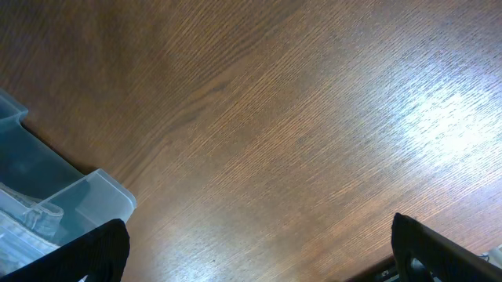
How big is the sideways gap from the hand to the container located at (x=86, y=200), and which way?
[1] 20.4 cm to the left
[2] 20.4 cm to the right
1
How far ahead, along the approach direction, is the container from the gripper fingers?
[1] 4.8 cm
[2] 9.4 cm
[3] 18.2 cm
3
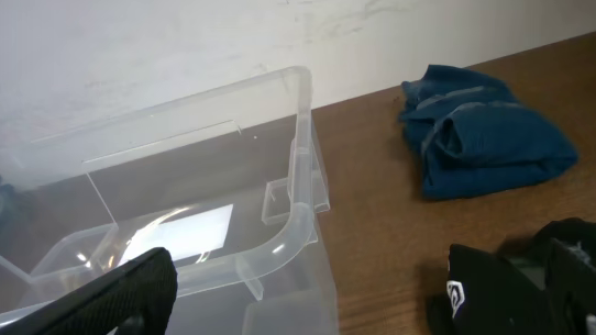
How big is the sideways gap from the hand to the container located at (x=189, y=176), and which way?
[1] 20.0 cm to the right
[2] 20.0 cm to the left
2
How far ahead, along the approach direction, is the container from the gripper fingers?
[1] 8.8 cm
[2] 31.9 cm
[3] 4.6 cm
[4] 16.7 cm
2
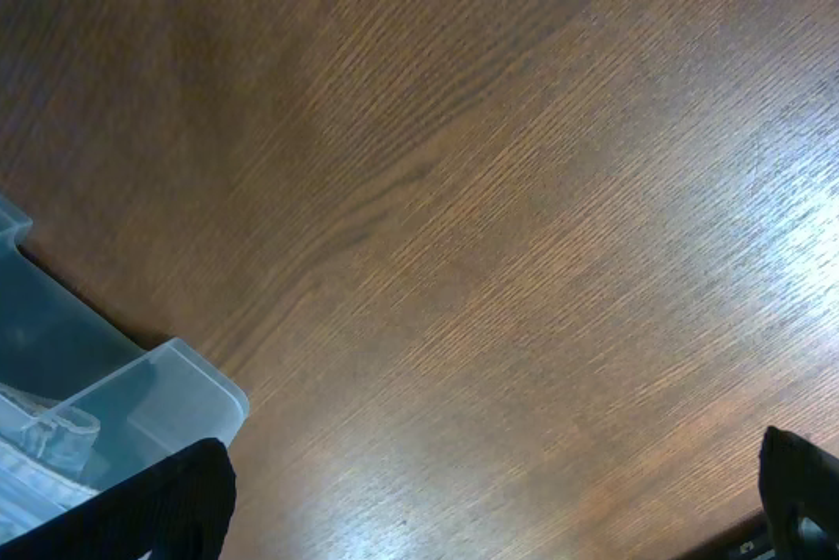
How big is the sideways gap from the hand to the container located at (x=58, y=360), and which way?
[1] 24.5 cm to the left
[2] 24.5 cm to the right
1
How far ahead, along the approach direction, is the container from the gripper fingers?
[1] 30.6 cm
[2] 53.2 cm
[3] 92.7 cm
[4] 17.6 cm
4
